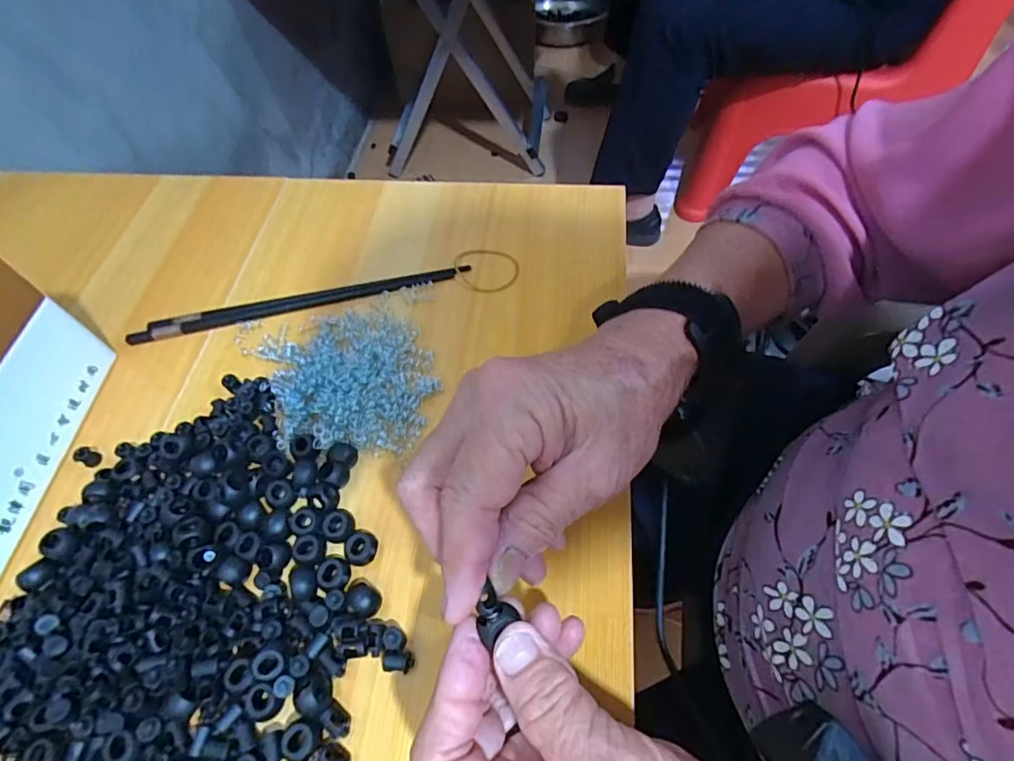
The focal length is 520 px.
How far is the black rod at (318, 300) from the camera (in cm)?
38.3
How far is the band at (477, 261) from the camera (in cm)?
39.5
